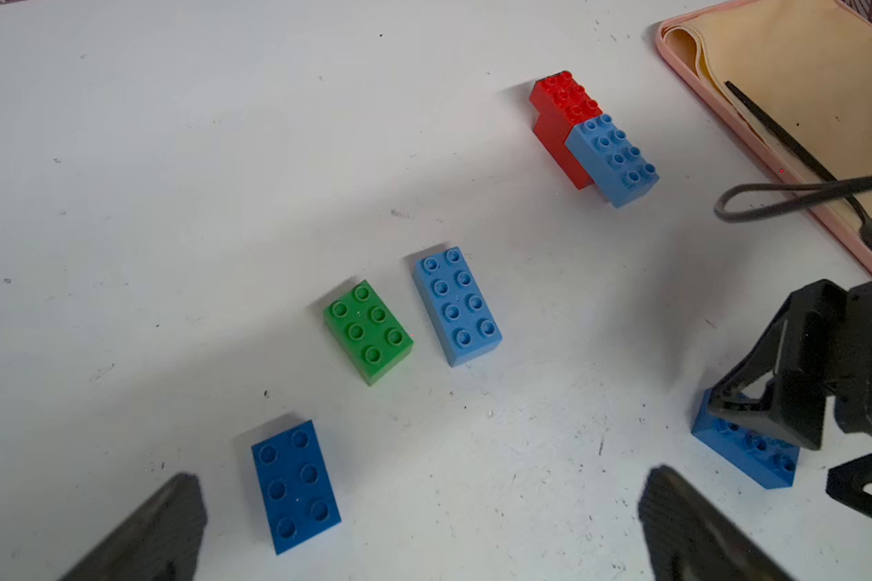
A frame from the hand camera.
A list of the two items meant to run from left to right was accidentally written right to left. Which item heads that mistaken list, the red plastic brick near (564, 98) or the dark blue six-stud plastic brick near (294, 487)?
The red plastic brick
Sliding the dark blue six-stud plastic brick near (294, 487) away from the red plastic brick near (564, 98)? Push it right or left, as the camera sees it?
Left
Towing the red plastic brick near (564, 98) and the dark blue six-stud plastic brick near (294, 487) away from the lens together, is the dark blue six-stud plastic brick near (294, 487) the trailing one?
Yes
Advising a photographer using on-camera flash on two matching objects: which risks being underexposed, the dark blue six-stud plastic brick near (294, 487) or the red plastic brick near (564, 98)?
The red plastic brick
